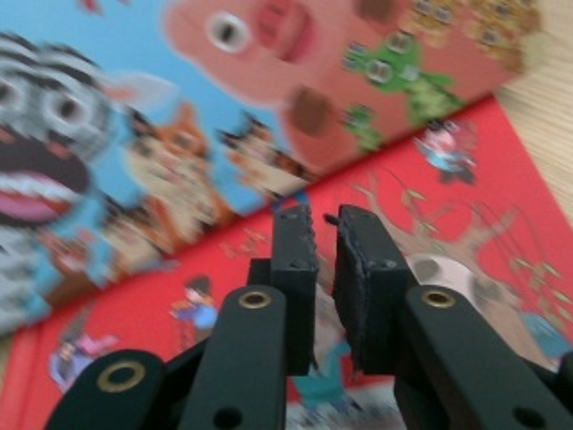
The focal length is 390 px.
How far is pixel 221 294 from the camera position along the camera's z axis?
118mm

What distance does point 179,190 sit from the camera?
129 millimetres

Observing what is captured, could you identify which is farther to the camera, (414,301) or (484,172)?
(484,172)

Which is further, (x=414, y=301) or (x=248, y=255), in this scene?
(x=248, y=255)

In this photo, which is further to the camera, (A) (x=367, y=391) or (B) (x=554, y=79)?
(B) (x=554, y=79)

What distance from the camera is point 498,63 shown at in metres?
0.14

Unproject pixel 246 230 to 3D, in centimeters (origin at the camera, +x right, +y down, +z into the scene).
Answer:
(-1.4, 0.5, 13.2)

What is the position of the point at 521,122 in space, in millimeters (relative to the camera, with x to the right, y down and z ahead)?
(92, -36, 150)

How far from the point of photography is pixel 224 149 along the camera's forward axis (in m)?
0.13

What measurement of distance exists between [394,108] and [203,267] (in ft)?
0.28

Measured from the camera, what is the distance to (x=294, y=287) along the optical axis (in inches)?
2.72

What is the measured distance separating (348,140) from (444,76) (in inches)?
1.72

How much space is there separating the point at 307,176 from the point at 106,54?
72mm

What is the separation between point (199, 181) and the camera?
0.13 metres

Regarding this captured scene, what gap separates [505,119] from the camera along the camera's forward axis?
13.8cm

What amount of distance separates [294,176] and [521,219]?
2.87 inches

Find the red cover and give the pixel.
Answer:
(486, 206)

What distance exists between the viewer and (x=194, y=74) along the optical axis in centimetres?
12.3
